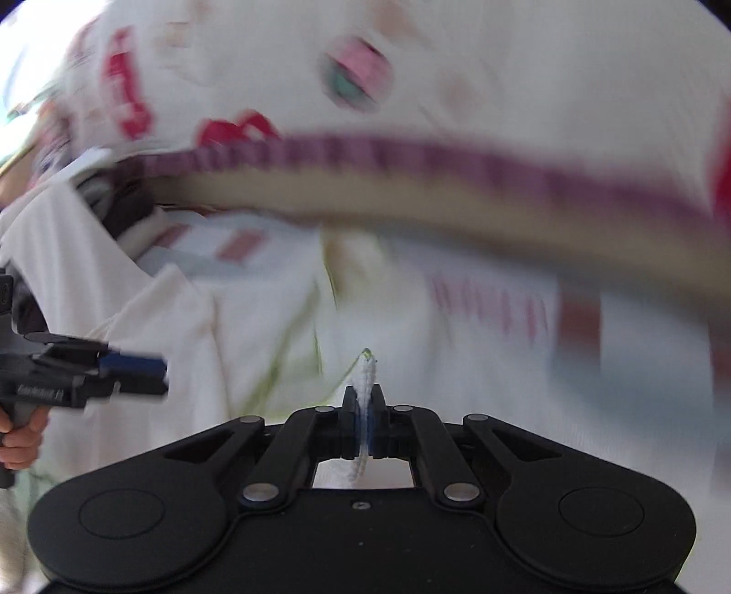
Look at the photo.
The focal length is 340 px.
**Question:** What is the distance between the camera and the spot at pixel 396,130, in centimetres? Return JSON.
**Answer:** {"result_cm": 28.6}

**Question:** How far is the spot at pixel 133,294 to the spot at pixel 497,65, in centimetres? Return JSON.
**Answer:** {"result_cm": 49.0}

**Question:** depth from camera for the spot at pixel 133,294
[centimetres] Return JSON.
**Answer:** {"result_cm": 39.3}

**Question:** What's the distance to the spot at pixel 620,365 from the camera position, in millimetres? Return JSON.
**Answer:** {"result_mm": 222}

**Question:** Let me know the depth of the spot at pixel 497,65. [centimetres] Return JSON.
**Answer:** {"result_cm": 19.1}

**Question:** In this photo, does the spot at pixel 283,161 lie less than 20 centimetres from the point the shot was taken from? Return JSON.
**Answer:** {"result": false}

